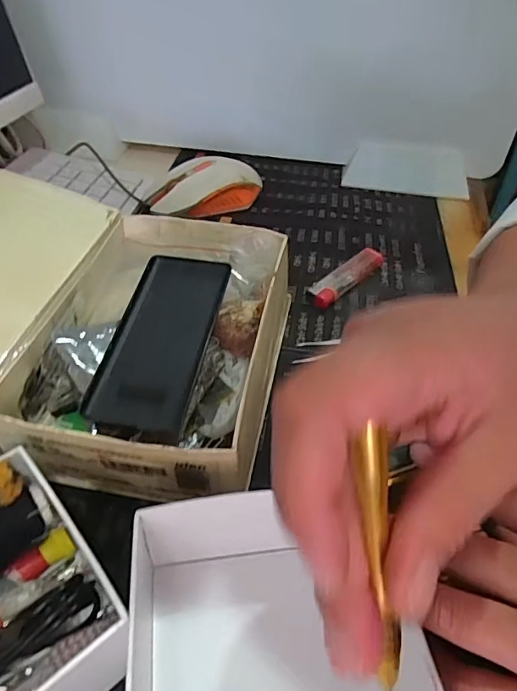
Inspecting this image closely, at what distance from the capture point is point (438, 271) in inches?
16.62

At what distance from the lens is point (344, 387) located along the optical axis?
0.115 m

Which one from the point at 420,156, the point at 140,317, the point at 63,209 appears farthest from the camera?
the point at 420,156

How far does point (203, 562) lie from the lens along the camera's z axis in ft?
0.780

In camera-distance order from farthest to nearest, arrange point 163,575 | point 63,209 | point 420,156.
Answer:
point 420,156
point 63,209
point 163,575

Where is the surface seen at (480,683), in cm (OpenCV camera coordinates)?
(8.2, 12.4, 17.9)

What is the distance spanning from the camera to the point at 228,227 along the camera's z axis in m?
0.362

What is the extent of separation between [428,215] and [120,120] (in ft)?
1.175

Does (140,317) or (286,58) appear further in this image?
(286,58)

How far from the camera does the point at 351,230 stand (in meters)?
0.463

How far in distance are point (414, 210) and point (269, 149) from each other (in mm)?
233

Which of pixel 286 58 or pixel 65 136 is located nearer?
pixel 286 58

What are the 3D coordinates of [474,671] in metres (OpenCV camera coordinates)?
(0.080, 0.121, 0.182)

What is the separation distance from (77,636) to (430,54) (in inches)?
21.21

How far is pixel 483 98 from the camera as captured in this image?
0.552 m

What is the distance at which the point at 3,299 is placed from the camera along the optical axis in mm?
280

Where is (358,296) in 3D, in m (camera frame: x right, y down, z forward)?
(0.080, -0.039, 0.390)

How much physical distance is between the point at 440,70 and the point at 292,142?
187 mm

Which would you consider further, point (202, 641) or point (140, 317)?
point (140, 317)

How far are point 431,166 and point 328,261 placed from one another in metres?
0.212

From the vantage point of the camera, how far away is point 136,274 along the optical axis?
343 millimetres

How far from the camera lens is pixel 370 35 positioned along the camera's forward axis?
420 mm

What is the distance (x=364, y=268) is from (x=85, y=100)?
1.196 feet
